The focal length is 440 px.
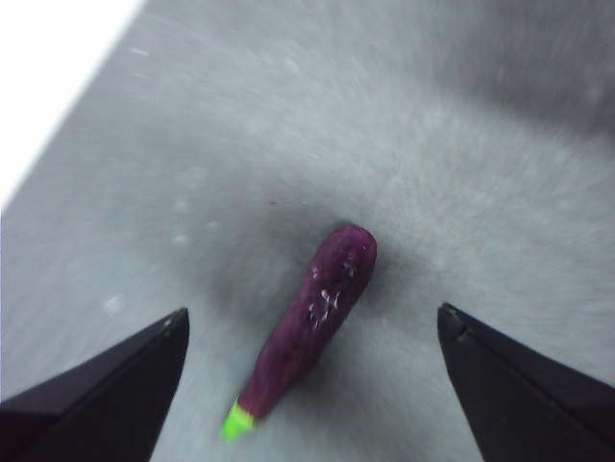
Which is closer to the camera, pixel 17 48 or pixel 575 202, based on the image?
pixel 575 202

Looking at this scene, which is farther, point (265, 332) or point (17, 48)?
point (17, 48)

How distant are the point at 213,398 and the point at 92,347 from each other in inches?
5.26

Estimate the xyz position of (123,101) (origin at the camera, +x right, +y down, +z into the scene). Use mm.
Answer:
(-202, -138, 464)

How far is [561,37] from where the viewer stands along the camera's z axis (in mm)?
316

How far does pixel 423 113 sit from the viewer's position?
0.339m

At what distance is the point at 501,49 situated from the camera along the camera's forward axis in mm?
330

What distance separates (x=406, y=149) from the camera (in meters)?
0.336

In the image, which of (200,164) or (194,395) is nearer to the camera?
(194,395)

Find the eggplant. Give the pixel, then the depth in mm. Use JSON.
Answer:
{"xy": [317, 314], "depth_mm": 290}

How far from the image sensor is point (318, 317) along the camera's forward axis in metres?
0.290

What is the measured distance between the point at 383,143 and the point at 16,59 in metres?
0.366

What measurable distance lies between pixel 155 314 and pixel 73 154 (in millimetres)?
215

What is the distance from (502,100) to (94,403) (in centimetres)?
32.2

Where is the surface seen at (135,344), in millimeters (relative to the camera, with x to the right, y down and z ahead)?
(-43, 27, 104)

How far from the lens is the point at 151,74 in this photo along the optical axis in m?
0.460

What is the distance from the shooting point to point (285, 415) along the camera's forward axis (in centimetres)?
31.6

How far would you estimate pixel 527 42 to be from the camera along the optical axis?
325mm
